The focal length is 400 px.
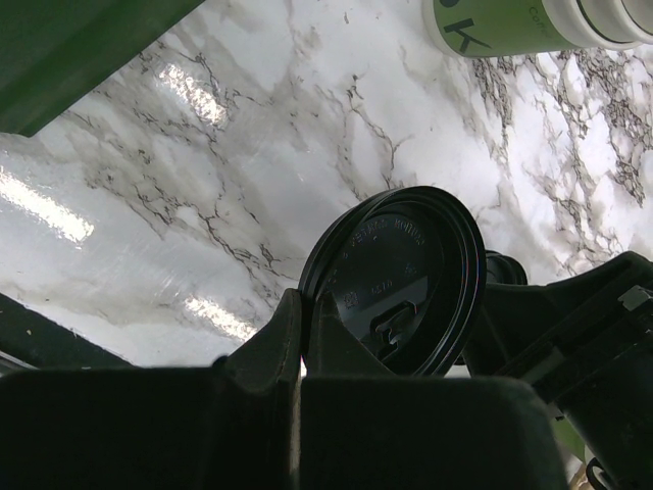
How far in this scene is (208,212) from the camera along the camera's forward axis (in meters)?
0.23

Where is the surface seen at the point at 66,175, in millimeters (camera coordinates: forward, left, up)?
(201, 133, 38)

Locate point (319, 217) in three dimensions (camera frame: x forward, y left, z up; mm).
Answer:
(262, 6, 21)

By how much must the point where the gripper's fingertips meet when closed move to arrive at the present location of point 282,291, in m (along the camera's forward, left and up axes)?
(0.115, 0.025, -0.009)

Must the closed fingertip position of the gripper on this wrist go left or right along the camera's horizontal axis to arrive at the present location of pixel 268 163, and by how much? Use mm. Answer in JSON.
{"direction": "left", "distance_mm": 30}

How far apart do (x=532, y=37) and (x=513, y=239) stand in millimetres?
178

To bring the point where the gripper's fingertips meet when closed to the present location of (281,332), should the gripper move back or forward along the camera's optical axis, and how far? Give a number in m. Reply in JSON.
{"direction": "back", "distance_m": 0.048}

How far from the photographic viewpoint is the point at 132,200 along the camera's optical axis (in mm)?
216

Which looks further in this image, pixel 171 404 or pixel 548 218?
pixel 548 218

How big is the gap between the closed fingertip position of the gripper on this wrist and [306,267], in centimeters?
1.7

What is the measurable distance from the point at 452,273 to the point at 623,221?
320 mm

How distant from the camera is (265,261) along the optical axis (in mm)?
255

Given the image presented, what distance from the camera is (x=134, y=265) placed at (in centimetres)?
22.4

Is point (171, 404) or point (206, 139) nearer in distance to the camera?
point (171, 404)

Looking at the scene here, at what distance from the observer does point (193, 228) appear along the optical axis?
23.2cm

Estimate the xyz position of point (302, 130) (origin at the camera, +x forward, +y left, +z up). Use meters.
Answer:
(0.243, 0.016, 0.073)

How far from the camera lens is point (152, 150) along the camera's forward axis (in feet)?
0.70

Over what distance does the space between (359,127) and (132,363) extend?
0.20m

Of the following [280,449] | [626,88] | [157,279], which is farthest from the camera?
[626,88]

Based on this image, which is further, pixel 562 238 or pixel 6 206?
pixel 562 238

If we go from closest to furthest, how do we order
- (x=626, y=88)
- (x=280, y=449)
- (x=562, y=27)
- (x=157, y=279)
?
(x=280, y=449)
(x=562, y=27)
(x=157, y=279)
(x=626, y=88)

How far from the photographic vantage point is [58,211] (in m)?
0.20

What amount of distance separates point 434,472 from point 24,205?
0.23 m

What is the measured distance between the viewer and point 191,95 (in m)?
0.21

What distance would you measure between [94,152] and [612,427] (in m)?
0.27

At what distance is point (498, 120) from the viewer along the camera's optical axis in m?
0.30
